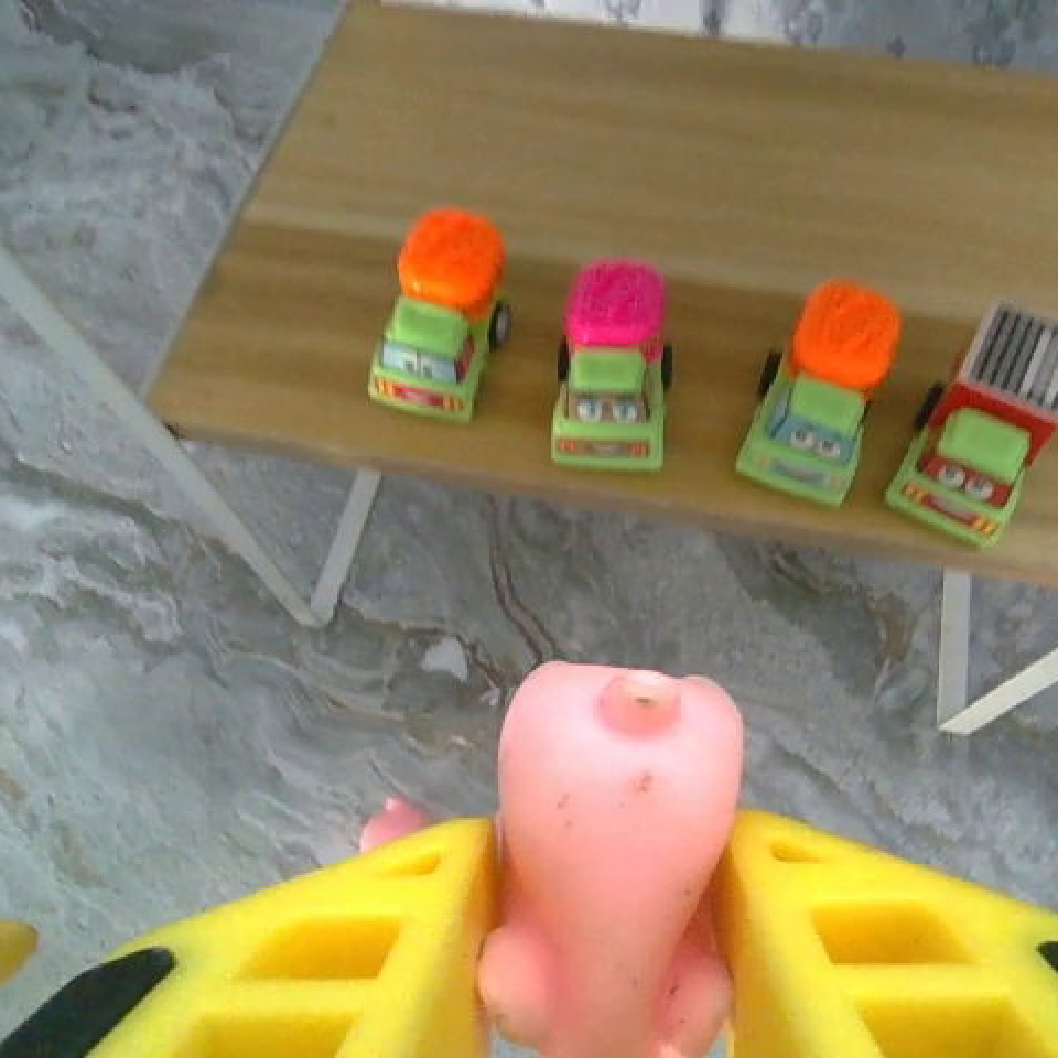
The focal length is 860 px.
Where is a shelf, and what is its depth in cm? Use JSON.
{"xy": [770, 199], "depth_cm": 28.0}
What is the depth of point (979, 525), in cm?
21.7
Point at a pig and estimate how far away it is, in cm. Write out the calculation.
Pixel: (620, 761)
Edges: (498, 856), (716, 867)
Span in the image = sqrt((716 - 498)**2 + (867 - 856)**2) = 218 px
True span ~ 2.1 cm
Depth = focal length * true span / span in the image = 860 * 2.1 / 218 = 8.3 cm
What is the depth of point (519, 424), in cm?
24.4
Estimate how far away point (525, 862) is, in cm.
8.2
